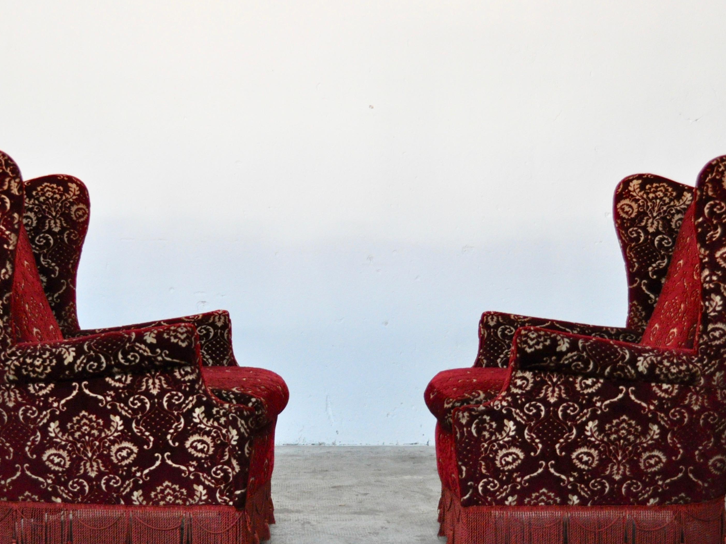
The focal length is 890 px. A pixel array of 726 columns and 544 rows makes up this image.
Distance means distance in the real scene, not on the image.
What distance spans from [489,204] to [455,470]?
1.90m

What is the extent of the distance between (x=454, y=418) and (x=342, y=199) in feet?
6.15

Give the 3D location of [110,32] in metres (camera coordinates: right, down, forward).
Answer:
(-1.08, -1.03, 3.80)

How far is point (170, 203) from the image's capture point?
384 centimetres

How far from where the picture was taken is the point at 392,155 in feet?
12.6

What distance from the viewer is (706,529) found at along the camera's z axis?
86.7 inches

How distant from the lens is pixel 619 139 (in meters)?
3.90

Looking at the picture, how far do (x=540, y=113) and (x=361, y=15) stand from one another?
2.92 feet

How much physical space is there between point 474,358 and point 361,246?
2.30ft

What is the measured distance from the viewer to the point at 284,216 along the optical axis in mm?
3852

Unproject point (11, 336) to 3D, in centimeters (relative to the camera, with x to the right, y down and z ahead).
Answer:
(-84, 15, 213)

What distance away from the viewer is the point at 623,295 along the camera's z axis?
12.8 feet

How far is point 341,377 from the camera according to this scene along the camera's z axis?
3.88 meters

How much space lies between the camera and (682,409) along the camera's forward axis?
2.14 m

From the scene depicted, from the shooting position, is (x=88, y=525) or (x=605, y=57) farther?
(x=605, y=57)

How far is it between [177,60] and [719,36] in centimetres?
238

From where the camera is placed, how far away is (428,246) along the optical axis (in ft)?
12.7

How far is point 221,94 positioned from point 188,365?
199cm

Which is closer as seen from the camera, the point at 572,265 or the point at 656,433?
the point at 656,433

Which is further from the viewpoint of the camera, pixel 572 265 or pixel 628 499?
pixel 572 265

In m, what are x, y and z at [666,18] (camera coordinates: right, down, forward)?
(1.34, -1.12, 3.88)
